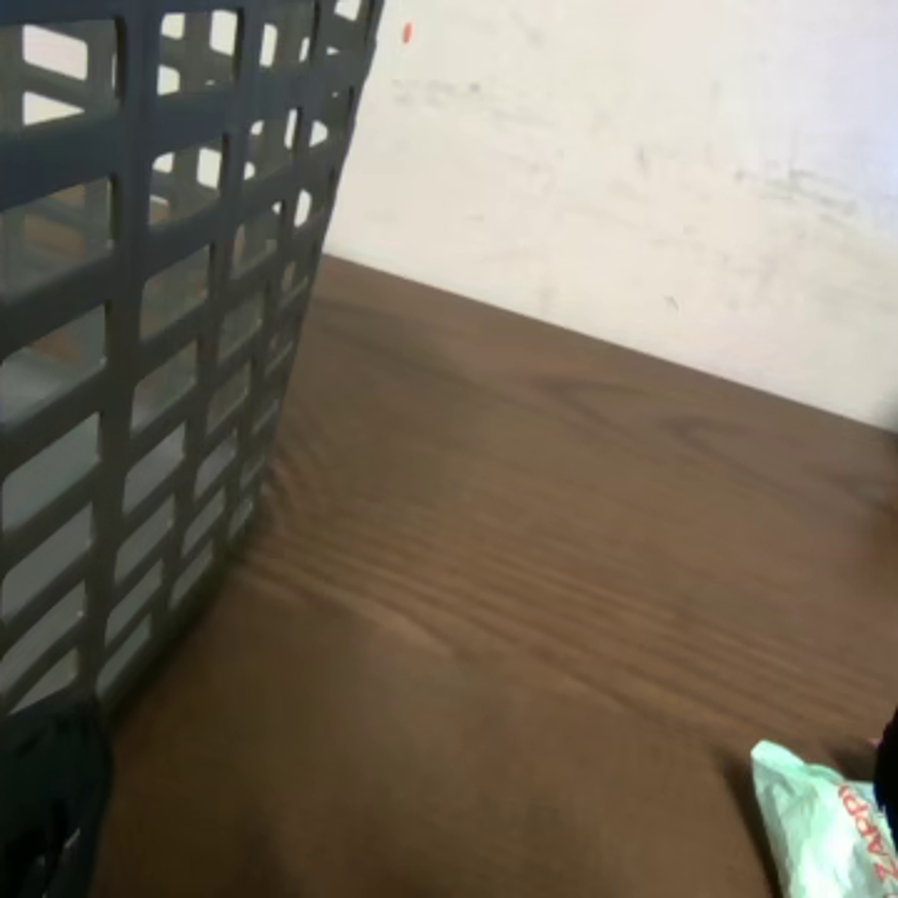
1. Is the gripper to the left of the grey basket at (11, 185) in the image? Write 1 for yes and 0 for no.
0
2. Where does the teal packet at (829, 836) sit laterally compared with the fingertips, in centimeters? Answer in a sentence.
The lateral move that lines the hand up with the teal packet at (829, 836) is 11 centimeters right.
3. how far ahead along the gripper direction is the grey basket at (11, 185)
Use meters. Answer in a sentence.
The approach-axis offset between the TCP and the grey basket at (11, 185) is 0.04 meters.
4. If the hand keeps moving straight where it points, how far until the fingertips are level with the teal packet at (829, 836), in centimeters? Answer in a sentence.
The forward distance from the fingertips along the gripper's axis to the teal packet at (829, 836) is 11 centimeters.
